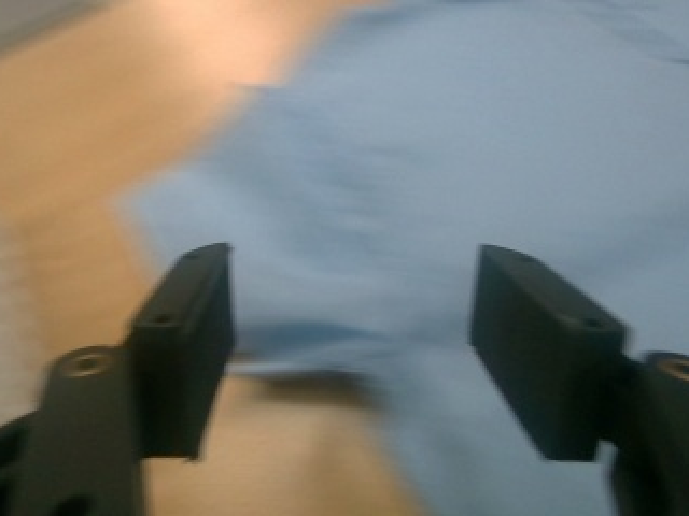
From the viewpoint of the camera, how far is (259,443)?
15.9cm

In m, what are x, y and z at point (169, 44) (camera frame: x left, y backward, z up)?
(0.107, -0.278, 0.131)

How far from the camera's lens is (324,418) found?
162 millimetres

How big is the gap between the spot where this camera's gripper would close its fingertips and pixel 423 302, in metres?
0.073

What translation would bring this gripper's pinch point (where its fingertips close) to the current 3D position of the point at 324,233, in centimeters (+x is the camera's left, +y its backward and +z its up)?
(1.1, -8.6, 1.8)

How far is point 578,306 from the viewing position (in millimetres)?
79

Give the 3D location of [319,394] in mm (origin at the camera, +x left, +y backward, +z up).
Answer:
(9, -166, -49)

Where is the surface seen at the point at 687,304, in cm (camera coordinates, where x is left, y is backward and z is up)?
(-12.0, -17.2, -1.6)

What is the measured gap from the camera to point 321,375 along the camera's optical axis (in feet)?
0.556

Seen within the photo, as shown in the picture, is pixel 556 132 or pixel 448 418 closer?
pixel 448 418

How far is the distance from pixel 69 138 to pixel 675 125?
295 millimetres

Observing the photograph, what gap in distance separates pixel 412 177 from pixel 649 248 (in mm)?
95

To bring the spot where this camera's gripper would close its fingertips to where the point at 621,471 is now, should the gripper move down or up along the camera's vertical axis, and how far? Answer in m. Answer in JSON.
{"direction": "down", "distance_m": 0.023}

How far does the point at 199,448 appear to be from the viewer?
0.254 feet

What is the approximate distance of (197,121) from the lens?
0.241 meters

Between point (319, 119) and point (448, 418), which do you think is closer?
point (448, 418)

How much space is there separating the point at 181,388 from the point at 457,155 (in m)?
0.175

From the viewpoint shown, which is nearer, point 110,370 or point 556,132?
point 110,370

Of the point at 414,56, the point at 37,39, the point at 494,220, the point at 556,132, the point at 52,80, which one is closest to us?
the point at 494,220

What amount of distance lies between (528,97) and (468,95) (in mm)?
28

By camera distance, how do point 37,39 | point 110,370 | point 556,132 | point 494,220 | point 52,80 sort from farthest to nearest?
1. point 37,39
2. point 52,80
3. point 556,132
4. point 494,220
5. point 110,370

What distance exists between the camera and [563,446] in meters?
0.076

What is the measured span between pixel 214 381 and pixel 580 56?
9.52 inches

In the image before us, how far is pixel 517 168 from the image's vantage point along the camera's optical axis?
0.208 meters

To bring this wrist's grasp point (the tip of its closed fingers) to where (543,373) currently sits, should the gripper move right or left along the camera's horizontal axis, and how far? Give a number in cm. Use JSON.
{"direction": "right", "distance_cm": 3.1}

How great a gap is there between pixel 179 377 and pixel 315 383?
0.102 m

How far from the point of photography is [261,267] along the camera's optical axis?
0.194 metres
